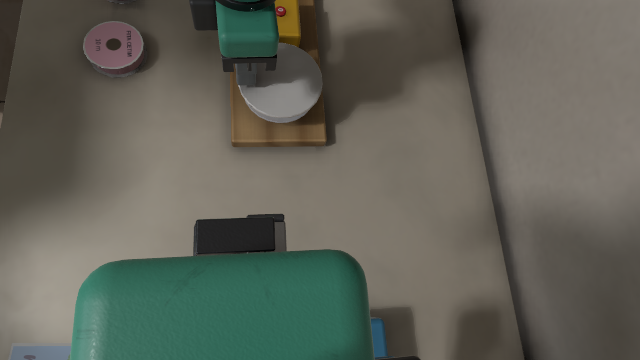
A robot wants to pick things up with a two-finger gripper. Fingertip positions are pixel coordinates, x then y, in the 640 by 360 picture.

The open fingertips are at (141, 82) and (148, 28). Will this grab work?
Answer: No

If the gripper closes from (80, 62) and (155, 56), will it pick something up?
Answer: Yes

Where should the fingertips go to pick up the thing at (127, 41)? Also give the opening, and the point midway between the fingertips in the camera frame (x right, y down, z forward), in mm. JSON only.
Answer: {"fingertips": [[81, 64], [151, 40]], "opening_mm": 90, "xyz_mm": [-259, -164, 506]}

